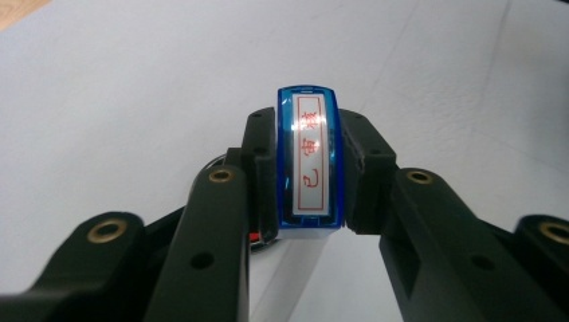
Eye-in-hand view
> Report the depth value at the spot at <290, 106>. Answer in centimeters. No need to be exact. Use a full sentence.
The spot at <290, 106> has a depth from the camera of 10 centimetres.
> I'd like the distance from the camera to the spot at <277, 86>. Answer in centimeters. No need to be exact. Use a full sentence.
The spot at <277, 86> has a depth from the camera of 25 centimetres.
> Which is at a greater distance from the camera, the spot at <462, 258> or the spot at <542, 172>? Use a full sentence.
Of the pair the spot at <462, 258> and the spot at <542, 172>, the one farther out is the spot at <542, 172>.
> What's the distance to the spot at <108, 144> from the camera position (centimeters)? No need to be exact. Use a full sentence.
The distance between the lens and the spot at <108, 144> is 21 centimetres.
